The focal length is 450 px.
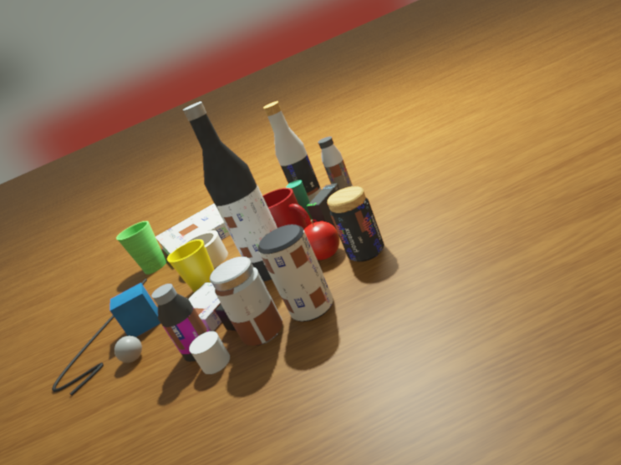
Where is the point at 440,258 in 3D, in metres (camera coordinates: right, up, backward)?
(0.181, -0.036, -0.631)

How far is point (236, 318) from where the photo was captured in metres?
0.588

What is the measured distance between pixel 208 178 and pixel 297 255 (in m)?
0.214

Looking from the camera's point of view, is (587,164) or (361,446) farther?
(587,164)

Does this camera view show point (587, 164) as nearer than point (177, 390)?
No

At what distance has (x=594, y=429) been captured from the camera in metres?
0.356

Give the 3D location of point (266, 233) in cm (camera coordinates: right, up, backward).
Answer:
(-7.3, -0.1, -73.1)

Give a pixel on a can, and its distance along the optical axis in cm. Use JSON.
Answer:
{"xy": [296, 272], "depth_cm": 58.0}

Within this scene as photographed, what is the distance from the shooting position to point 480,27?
6.840 ft

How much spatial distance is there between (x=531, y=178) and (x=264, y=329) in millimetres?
487

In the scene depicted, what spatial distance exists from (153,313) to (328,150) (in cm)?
45.0

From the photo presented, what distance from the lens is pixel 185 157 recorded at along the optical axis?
204.3 cm

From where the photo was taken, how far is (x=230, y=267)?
591mm

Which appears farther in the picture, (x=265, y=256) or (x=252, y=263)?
(x=252, y=263)

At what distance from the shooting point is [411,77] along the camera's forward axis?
1.721 meters

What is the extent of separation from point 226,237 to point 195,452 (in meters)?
0.564

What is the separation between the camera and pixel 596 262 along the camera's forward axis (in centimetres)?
51.3

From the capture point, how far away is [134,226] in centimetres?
99.6

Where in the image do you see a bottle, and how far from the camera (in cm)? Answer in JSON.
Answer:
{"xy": [334, 164], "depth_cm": 91.1}

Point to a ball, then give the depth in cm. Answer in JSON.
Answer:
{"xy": [128, 349], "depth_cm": 67.6}
